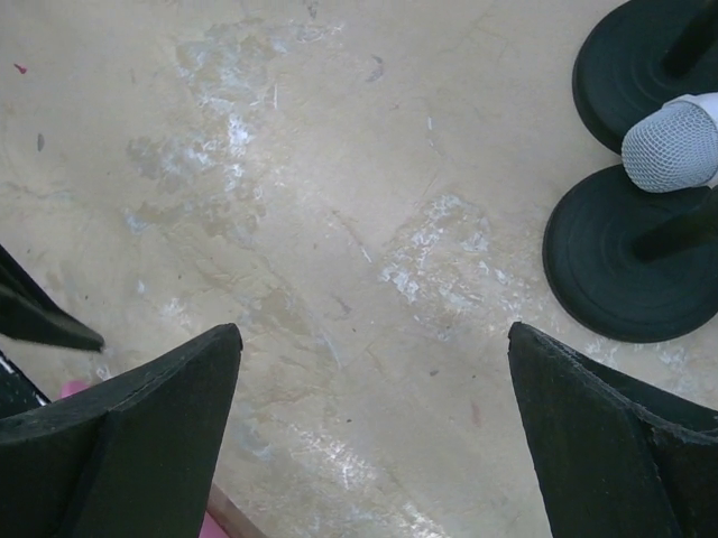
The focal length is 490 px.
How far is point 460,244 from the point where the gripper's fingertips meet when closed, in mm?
185

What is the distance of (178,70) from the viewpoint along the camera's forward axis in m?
0.374

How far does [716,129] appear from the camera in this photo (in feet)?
0.774

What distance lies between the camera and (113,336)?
357mm

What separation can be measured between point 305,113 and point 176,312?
16.8 centimetres

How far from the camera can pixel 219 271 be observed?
34.7cm

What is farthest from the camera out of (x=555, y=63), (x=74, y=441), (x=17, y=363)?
(x=17, y=363)

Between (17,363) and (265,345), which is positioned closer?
(265,345)

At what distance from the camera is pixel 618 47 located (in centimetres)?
29.7

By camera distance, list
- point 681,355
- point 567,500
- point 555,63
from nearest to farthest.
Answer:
point 567,500 → point 681,355 → point 555,63

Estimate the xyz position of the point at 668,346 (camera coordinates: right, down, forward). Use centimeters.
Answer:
(18.6, 4.7, 28.3)

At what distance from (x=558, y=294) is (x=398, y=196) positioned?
0.393 ft

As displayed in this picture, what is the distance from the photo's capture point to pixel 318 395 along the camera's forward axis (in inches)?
12.67

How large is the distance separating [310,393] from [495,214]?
0.555ft

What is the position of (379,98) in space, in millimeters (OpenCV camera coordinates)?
(14, -119, 339)

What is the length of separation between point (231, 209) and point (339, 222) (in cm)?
8.0

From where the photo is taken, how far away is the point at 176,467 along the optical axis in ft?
0.340

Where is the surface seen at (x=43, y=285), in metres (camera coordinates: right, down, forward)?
(-0.239, 0.012, 0.374)

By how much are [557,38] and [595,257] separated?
152 mm

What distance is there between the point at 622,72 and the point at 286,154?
0.224 meters

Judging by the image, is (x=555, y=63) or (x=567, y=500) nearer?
(x=567, y=500)

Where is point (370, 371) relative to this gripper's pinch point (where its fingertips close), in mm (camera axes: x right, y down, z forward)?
(4, 39, 169)

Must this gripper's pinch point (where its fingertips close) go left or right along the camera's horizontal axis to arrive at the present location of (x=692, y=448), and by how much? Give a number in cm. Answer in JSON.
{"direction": "right", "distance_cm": 4.0}

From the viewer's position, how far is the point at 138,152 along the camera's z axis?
1.220 feet

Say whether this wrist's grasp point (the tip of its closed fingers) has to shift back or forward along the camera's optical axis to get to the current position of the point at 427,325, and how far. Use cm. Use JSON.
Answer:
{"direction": "forward", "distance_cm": 16.6}

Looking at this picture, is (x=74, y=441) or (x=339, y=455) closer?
(x=74, y=441)

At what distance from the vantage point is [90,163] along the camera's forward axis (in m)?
0.379
